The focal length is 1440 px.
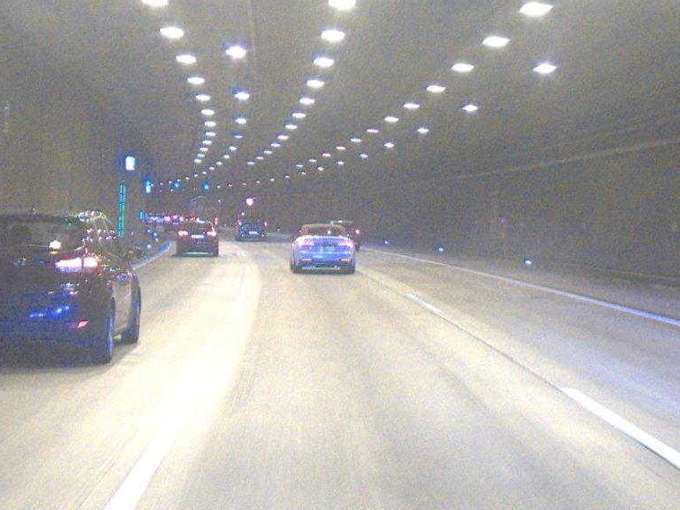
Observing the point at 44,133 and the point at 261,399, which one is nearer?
the point at 261,399

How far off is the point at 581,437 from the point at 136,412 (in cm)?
359

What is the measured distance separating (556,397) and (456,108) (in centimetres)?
3339

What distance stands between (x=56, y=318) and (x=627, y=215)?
3038 centimetres

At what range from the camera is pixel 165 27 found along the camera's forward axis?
28173 mm

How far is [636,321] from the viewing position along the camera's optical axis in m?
22.8

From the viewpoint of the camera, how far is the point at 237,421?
1125 cm

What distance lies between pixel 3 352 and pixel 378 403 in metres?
3.70

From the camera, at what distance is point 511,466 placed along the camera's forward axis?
916 cm

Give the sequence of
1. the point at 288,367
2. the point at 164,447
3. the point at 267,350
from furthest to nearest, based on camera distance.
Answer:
1. the point at 267,350
2. the point at 288,367
3. the point at 164,447

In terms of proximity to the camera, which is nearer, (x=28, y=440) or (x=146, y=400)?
(x=28, y=440)

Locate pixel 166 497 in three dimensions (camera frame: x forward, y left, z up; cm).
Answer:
(812, 97, -129)

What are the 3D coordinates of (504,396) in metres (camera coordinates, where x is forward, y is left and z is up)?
(12.96, -1.47, -1.21)

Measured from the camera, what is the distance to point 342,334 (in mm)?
19695

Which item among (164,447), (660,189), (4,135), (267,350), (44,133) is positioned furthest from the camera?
(660,189)

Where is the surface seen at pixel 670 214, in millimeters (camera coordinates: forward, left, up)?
(37636, -8631, 1020)

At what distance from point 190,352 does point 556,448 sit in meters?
7.58

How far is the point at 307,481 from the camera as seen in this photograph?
8.61 m

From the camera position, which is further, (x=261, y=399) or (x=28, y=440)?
(x=261, y=399)

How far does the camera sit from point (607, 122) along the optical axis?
147 ft

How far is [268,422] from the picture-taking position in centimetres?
1105

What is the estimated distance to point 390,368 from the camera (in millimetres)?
15207

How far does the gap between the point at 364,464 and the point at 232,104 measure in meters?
39.7
